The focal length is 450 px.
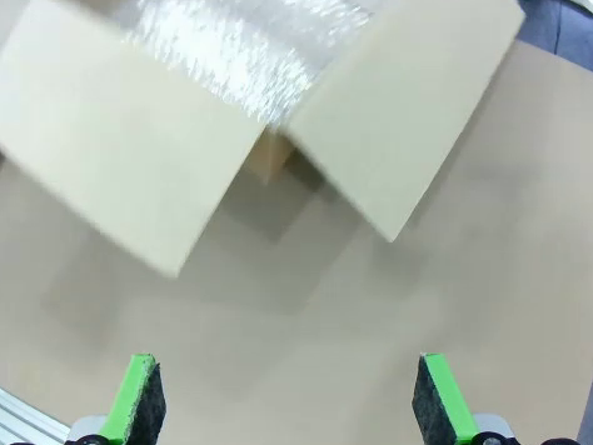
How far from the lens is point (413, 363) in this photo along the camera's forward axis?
0.42 m

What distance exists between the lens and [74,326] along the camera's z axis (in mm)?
442

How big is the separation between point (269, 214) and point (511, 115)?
0.30 m

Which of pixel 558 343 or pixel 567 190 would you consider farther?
pixel 567 190

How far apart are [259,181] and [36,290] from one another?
11.18 inches

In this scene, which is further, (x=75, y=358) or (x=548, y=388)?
(x=75, y=358)

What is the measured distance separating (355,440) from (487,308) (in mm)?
188

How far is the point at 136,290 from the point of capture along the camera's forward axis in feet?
1.47

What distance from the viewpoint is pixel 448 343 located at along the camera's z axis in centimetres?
41.9

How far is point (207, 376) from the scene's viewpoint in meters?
0.42

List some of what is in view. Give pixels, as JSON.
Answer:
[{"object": "held box", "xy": [258, 18]}]

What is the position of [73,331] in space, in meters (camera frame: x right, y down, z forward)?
(-0.244, 0.115, 0.441)

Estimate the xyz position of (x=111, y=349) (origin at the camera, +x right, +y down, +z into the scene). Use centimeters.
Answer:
(-19.5, 13.0, 43.5)

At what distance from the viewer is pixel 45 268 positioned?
46.0 cm

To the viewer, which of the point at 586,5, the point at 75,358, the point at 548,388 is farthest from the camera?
the point at 586,5

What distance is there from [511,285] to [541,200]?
10.5cm

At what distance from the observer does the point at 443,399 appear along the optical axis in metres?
0.12

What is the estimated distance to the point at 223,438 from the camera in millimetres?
408
